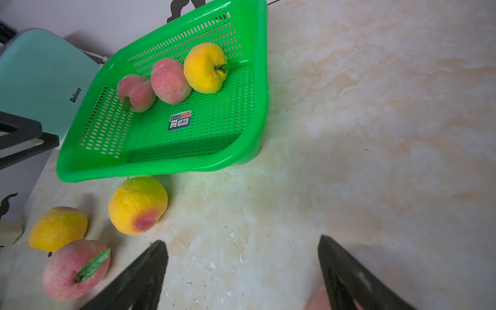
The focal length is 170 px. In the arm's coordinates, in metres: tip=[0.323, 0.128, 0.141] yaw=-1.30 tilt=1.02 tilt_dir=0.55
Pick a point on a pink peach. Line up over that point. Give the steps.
Pink peach: pixel (171, 86)
Where the gripper would land: (289, 250)
Gap right in the image: about -0.173 m
Gap up in the image: about 0.248 m
Image right, in the arm's axes = (cos(yaw), sin(yaw)) = (cos(-1.30), sin(-1.30)) = (0.267, -0.964)
Image up, in the arm's axes = (-sin(yaw), cos(yaw)) = (0.964, 0.267)
Move = gap right * image right + gap up * image up = -0.173 * (0.267, -0.964) + 0.248 * (0.964, 0.267) = (0.193, 0.233) m
Goal = tip + move = (0.323, 0.128) + (0.193, 0.233) = (0.516, 0.361) m
Distance to move = sqrt(0.193^2 + 0.233^2) = 0.303 m
Lined up before moving (within 0.02 m)? 0.303 >= 0.02, so no
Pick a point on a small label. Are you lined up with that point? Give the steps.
Small label: pixel (181, 118)
Where the gripper would land: (289, 250)
Gap right in the image: about -0.184 m
Gap up in the image: about 0.218 m
Image right, in the arm's axes = (cos(yaw), sin(yaw)) = (cos(-1.30), sin(-1.30)) = (0.267, -0.964)
Image up, in the arm's axes = (-sin(yaw), cos(yaw)) = (0.964, 0.267)
Move = gap right * image right + gap up * image up = -0.184 * (0.267, -0.964) + 0.218 * (0.964, 0.267) = (0.161, 0.236) m
Goal = tip + move = (0.323, 0.128) + (0.161, 0.236) = (0.484, 0.364) m
Distance to move = sqrt(0.161^2 + 0.236^2) = 0.286 m
Lined up (within 0.02 m)? 0.286 >= 0.02, so no
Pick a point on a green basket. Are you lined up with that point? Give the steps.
Green basket: pixel (116, 143)
Where the gripper would land: (289, 250)
Gap right in the image: about -0.325 m
Gap up in the image: about 0.180 m
Image right, in the arm's axes = (cos(yaw), sin(yaw)) = (cos(-1.30), sin(-1.30)) = (0.267, -0.964)
Image up, in the arm's axes = (-sin(yaw), cos(yaw)) = (0.964, 0.267)
Move = gap right * image right + gap up * image up = -0.325 * (0.267, -0.964) + 0.180 * (0.964, 0.267) = (0.087, 0.361) m
Goal = tip + move = (0.323, 0.128) + (0.087, 0.361) = (0.410, 0.489) m
Distance to move = sqrt(0.087^2 + 0.361^2) = 0.371 m
Lined up (within 0.02 m)? 0.371 >= 0.02, so no
